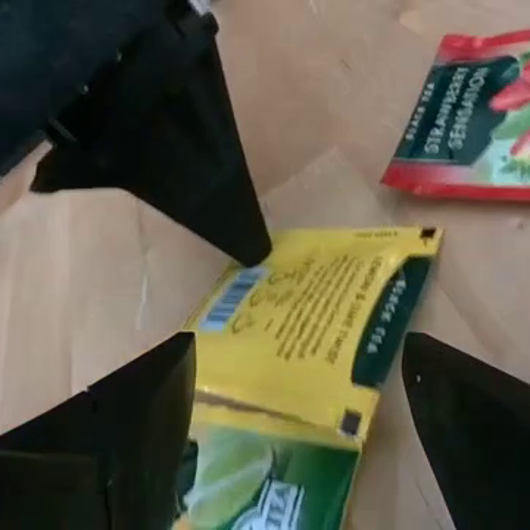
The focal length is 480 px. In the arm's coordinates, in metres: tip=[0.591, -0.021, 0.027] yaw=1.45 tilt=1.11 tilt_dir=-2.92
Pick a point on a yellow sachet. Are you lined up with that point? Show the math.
Yellow sachet: at (318, 318)
Spot straight below the gripper: (343, 381)
Gap right in the picture ≈ -0.006 m
Gap up in the picture ≈ 0.020 m
Picture right, in the arm's axes = (cos(yaw), sin(yaw)) = (cos(1.45), sin(1.45)) = (0.121, 0.993)
Picture up, in the arm's axes = (-sin(yaw), cos(yaw)) = (-0.993, 0.121)
Move = gap right × picture right + gap up × picture up = -0.006 × (0.121, 0.993) + 0.020 × (-0.993, 0.121) = (-0.021, -0.004) m
Target = tip + move = (0.591, -0.021) + (-0.021, -0.004) = (0.570, -0.025) m
Length of the move = √((-0.021)² + (-0.004)²) = 0.021 m
Lined up (within 0.02 m)? 0.021 ≥ 0.02, so no
